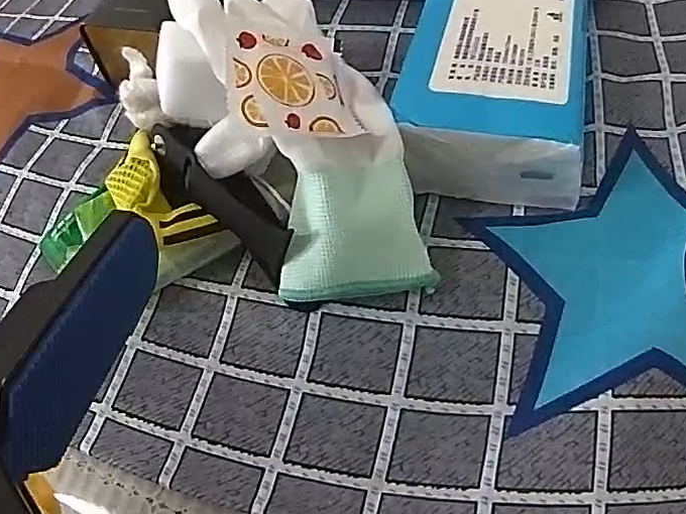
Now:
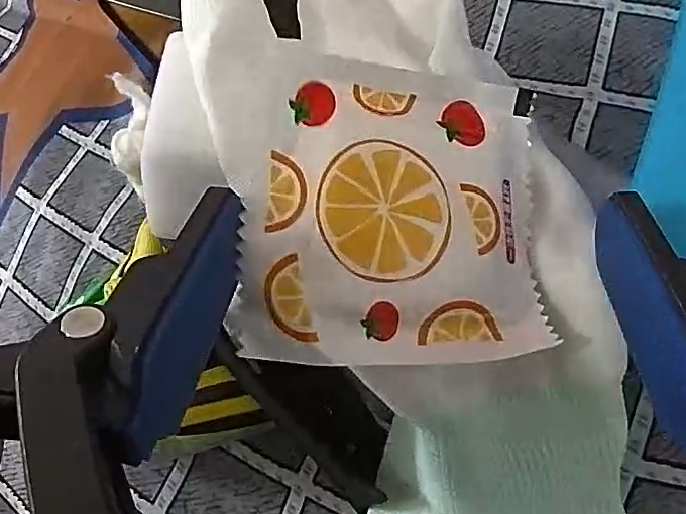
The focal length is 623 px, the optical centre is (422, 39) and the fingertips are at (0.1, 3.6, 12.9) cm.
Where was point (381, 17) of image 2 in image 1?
[271, 12]
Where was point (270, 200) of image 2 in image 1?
[236, 76]
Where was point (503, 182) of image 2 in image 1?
[334, 75]
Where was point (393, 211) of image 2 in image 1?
[289, 80]
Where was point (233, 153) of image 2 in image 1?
[215, 60]
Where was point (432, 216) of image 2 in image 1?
[305, 83]
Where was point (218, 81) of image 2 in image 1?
[205, 30]
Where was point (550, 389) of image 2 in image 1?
[371, 163]
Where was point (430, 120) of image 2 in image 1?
[298, 49]
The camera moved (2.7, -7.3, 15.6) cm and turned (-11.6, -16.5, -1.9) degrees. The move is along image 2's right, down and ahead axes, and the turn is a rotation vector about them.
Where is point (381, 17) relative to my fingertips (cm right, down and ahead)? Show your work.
In image 1: (271, 12)
Lens distortion: small
With the camera's turn undone = (271, 12) rotated by (11.6, 16.5, 1.9) degrees = (455, -118)
Shift in y = -118 - 17 = -135 px
Pixels from centre = -118 - 39 = -157 px
Depth = (focal length × move down - pixels from centre × move ahead) / shift = (623 × (-7.3) - (-157) × 15.6) / (-135) = (-4547.9 - (-2449.2)) / (-135) = -2098.7 / (-135) = 15.5 cm
Right of the camera = (x - centre x) × depth / focal length = (381 - 422) × 15.5 / 623 = -1.0 cm
Down from the camera = (y - centre y) × depth / focal length = (17 - 39) × 15.5 / 623 = -0.5 cm
From the fingertips = (right, down, depth) - fingertips = (-1.0, -0.5, 15.5) - (0.1, 3.6, 12.9) = (-1.1, -4.1, 2.6) cm
Would the fingertips close on that exact spot? no
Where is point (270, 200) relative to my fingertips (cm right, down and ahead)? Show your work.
In image 1: (236, 76)
Lens distortion: small
With the camera's turn undone = (236, 76) rotated by (11.6, 16.5, 1.9) degrees = (421, -54)
Shift in y = -54 - 200 = -254 px
Pixels from centre = -54 - 39 = -93 px
Depth = (focal length × move down - pixels from centre × move ahead) / shift = (623 × (-7.3) - (-93) × 15.6) / (-254) = (-4547.9 - (-1450.8)) / (-254) = -3097.1 / (-254) = 12.2 cm
Right of the camera ≈ -3.1 cm
Down from the camera ≈ 3.3 cm
From the fingertips = (right, down, depth) - fingertips = (-3.1, 3.3, 12.2) - (0.1, 3.6, 12.9) = (-3.2, -0.3, -0.7) cm
Would the fingertips close on that exact spot? maybe
